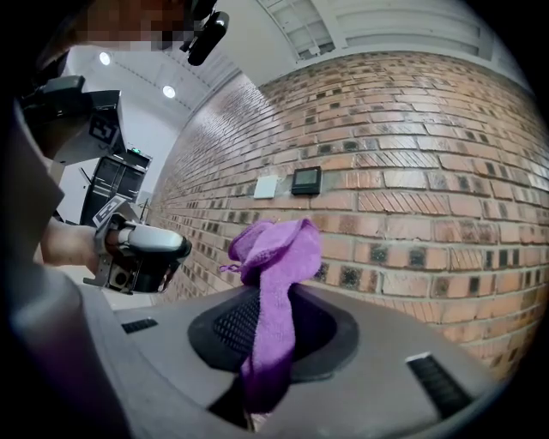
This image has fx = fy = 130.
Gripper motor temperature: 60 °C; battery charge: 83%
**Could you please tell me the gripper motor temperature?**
The gripper motor temperature is 60 °C.

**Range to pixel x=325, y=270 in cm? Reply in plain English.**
It's roughly 28.9 cm from the lens.

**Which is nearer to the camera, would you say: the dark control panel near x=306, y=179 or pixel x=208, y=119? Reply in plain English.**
Should be the dark control panel near x=306, y=179.

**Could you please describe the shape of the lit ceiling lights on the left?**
The lit ceiling lights look round.

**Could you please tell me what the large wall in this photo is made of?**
The wall is made of bricks.

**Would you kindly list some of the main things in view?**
In view are a purple cloth, a gripper, a brick wall, a white plate and a dark panel on the wall, and ceiling lights.

